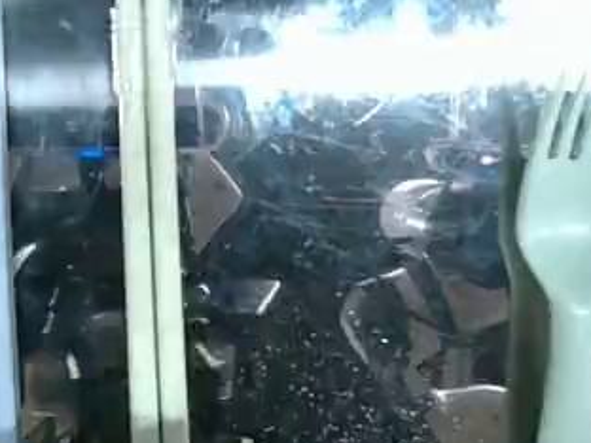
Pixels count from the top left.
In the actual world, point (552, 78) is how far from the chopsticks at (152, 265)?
10.3 cm
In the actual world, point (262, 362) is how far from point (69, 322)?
4.6 cm
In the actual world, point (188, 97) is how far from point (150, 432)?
7.5 cm
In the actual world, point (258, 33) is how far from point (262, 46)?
0.3 cm
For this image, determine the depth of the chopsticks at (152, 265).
15.9 cm
